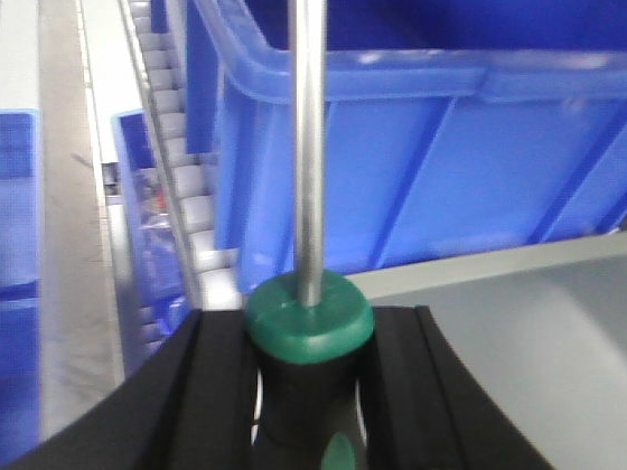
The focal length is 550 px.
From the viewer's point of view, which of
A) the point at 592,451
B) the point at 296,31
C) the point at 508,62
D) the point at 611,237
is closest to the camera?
the point at 296,31

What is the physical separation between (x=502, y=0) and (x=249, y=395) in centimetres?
54.8

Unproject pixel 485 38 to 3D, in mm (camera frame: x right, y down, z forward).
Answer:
(177, -203, 566)

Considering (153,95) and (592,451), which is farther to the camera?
(153,95)

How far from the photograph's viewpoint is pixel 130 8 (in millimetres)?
647

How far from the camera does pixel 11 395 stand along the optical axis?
2.679 feet

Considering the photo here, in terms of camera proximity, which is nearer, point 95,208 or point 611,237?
point 95,208

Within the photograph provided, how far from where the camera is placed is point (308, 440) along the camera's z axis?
110mm

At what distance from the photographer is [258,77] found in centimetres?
23.8

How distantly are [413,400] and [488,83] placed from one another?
0.23 meters

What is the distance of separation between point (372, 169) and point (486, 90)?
0.247 ft

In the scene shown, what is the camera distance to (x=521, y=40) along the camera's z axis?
1.720 ft

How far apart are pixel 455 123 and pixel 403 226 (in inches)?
3.40

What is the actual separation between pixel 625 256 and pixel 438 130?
24.9 cm

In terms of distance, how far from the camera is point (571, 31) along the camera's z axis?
47.2 cm

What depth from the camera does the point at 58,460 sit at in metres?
0.07

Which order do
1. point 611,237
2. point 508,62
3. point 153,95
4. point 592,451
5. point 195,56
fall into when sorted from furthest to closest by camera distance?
point 153,95
point 611,237
point 195,56
point 592,451
point 508,62

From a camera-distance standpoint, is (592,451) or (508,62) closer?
(508,62)

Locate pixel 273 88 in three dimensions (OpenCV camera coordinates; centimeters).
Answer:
(-1.8, -6.5, 24.1)

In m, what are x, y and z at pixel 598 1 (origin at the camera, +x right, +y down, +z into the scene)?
(0.231, -0.189, 0.445)

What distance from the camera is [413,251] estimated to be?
0.40 meters

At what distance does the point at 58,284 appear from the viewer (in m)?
0.33

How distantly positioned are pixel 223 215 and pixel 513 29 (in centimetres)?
36.4
